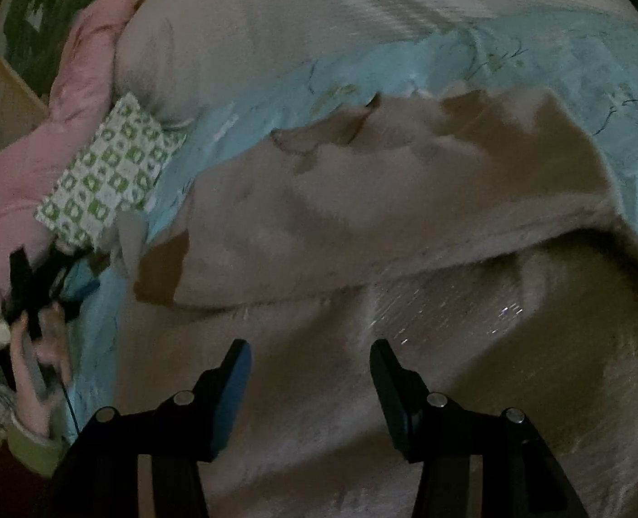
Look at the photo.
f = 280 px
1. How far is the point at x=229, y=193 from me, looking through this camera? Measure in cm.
31.5 cm
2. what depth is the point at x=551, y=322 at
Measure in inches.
4.1 in
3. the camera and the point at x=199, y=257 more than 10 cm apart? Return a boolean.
true
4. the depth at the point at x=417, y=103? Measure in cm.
26.2 cm
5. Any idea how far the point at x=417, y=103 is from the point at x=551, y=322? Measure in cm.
25.6 cm
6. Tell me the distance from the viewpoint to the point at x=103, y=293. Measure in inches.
16.1 in
